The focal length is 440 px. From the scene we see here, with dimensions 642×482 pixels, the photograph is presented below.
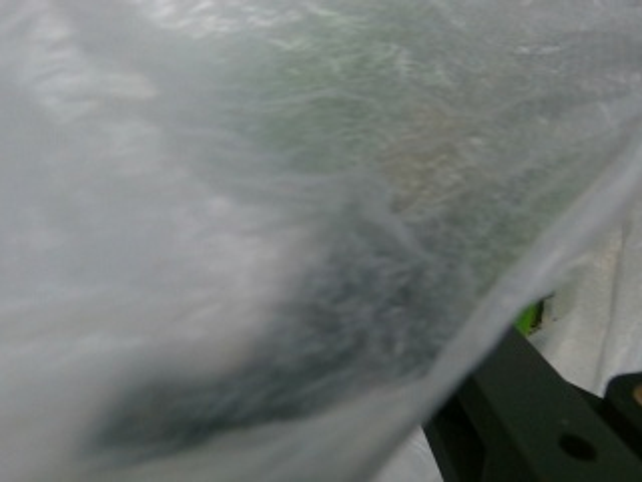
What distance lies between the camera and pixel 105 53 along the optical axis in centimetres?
17.9

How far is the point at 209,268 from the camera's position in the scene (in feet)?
0.471

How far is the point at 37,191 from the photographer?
0.160 m

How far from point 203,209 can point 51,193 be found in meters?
0.058

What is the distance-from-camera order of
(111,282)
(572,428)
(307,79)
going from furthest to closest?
(307,79)
(111,282)
(572,428)

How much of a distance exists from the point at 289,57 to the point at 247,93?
28mm

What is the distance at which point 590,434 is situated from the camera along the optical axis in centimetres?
4.9

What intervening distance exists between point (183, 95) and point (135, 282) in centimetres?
8.3

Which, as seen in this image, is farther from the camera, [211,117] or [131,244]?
[211,117]

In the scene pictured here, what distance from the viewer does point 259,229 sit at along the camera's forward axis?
15.4cm

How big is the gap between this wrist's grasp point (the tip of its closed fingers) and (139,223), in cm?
8.8

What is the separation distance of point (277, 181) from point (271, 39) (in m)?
0.075

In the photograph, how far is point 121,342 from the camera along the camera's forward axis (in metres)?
0.126

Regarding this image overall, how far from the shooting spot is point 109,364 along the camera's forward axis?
120 mm

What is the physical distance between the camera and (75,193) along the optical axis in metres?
0.161

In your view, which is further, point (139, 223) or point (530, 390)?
point (139, 223)

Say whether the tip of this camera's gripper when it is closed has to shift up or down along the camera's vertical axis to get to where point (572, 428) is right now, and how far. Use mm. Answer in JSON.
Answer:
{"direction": "down", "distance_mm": 19}

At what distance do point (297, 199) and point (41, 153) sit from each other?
10.1 cm

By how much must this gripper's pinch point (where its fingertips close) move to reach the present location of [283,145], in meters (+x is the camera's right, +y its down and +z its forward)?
(-0.023, -0.041, 0.064)

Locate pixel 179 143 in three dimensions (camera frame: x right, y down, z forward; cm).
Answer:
(-5.6, -3.9, 17.2)

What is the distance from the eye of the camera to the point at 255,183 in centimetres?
16.7

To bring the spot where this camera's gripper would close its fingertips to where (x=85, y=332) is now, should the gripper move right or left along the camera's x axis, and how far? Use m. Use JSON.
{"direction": "left", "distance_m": 0.079}

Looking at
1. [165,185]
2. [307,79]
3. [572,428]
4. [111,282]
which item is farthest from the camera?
[307,79]

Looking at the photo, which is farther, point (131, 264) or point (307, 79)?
point (307, 79)

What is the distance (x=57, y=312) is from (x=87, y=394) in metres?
0.033

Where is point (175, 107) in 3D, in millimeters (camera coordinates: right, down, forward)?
(-60, -55, 178)

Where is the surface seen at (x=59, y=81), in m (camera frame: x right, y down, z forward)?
(-0.106, -0.064, 0.173)
